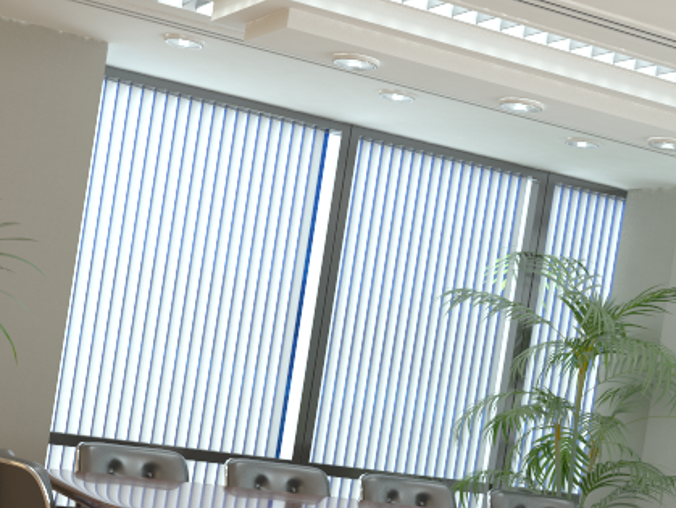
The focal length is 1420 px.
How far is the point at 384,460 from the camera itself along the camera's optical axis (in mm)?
9804

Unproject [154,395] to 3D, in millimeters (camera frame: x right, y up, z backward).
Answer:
(-1174, -907, -9004)

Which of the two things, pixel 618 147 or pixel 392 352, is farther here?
pixel 392 352

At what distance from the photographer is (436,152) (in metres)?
9.85

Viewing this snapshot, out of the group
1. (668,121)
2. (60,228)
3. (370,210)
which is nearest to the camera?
(668,121)

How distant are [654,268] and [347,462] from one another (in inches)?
101

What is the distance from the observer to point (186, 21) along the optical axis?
723cm

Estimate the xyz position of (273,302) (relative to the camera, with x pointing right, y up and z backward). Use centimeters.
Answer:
(-43, -32, -940)

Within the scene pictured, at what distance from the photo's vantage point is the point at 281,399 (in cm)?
943

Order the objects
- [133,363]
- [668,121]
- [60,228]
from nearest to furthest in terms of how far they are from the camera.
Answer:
[668,121]
[60,228]
[133,363]

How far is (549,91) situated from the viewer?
693cm

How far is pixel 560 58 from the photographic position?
6.81 meters

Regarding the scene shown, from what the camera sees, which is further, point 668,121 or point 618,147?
point 618,147

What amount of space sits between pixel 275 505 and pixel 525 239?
427 centimetres

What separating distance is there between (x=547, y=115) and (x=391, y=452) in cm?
328

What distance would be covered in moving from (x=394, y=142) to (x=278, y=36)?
329 centimetres

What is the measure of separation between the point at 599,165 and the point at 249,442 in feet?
9.82

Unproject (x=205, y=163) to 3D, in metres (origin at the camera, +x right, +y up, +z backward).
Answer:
(-0.85, 0.58, -9.22)

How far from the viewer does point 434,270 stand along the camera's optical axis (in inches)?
393

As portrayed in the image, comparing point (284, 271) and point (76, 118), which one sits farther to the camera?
point (284, 271)

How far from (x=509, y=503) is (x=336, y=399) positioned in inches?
64.6

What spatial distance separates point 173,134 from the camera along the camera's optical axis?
911 cm

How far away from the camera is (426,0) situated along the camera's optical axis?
252 inches
